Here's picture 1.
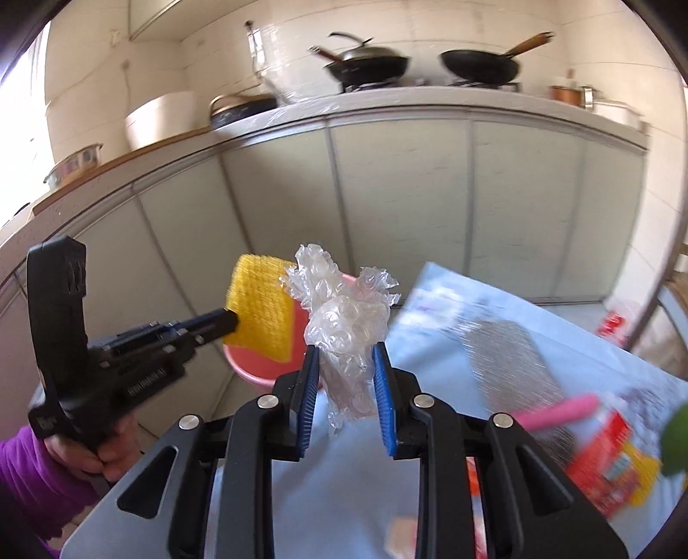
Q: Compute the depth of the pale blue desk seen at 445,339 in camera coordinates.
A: 29.1 cm.
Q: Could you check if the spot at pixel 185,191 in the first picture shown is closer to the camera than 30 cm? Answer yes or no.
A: No.
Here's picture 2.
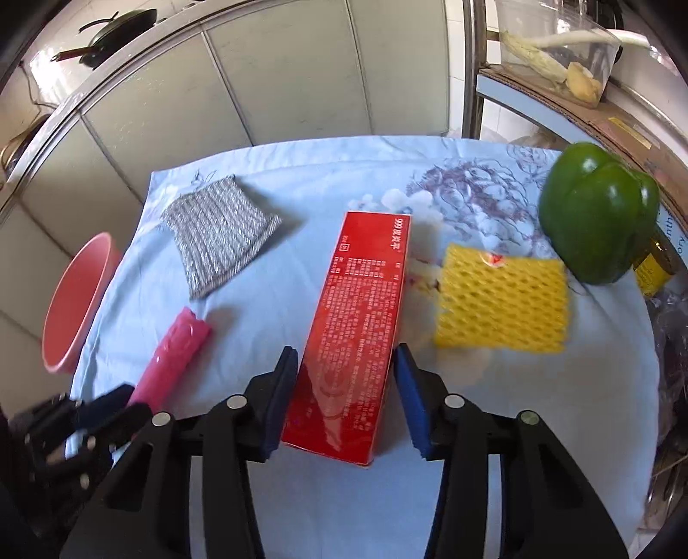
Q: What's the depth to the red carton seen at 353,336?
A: 12.0 cm.
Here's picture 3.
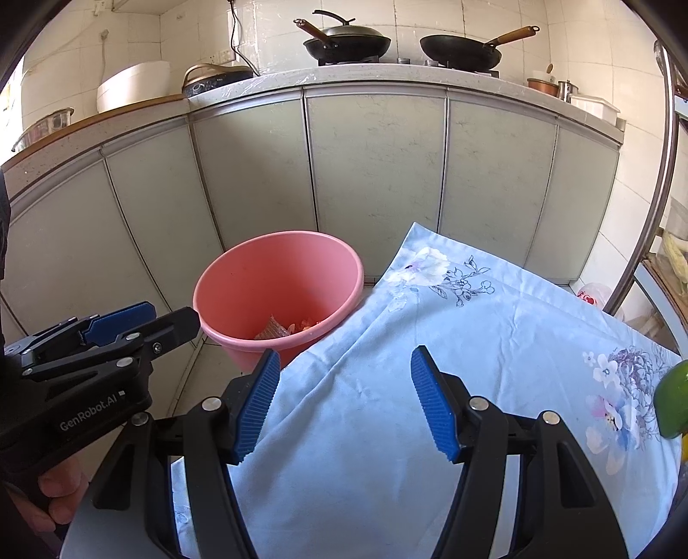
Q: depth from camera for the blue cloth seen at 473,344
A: 24.2 cm.
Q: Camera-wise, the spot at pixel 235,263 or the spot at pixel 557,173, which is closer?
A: The spot at pixel 235,263.
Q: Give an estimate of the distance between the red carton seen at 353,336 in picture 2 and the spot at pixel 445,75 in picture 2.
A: 108.5 cm.
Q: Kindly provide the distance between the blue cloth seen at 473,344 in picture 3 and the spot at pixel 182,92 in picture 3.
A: 112.8 cm.
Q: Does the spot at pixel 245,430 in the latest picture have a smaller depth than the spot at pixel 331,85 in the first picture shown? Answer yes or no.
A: Yes.
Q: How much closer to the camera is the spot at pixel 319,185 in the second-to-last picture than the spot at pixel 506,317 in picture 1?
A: 8.3 cm.
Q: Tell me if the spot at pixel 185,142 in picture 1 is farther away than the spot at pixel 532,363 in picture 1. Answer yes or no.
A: Yes.
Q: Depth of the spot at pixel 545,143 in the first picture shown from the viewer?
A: 51.6 cm.
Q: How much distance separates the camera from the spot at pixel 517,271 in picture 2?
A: 12.7 cm.
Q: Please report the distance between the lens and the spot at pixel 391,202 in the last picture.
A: 78.7 cm.
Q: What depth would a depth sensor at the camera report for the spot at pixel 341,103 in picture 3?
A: 60.0 cm.
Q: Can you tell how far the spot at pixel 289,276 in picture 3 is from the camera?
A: 44.3 cm.
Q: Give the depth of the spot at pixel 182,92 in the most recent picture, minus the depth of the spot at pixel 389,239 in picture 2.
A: 49.4 cm.
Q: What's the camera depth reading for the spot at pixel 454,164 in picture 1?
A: 64.3 cm.
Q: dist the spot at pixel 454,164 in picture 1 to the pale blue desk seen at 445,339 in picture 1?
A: 56.5 cm.
